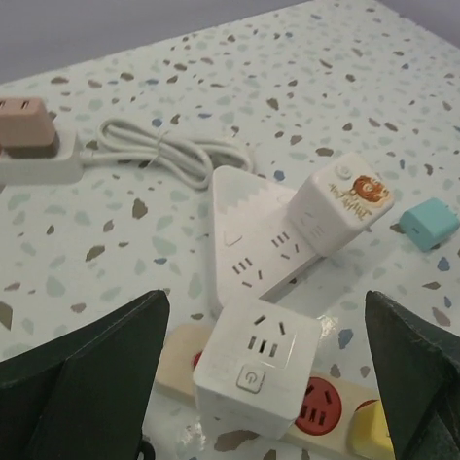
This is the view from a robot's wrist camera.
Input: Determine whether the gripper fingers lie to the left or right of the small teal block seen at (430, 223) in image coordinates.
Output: Left
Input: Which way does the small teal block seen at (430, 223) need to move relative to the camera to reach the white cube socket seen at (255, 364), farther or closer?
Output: Closer
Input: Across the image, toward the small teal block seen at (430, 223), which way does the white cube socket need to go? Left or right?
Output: Right
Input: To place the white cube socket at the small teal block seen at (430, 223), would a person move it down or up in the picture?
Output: Up
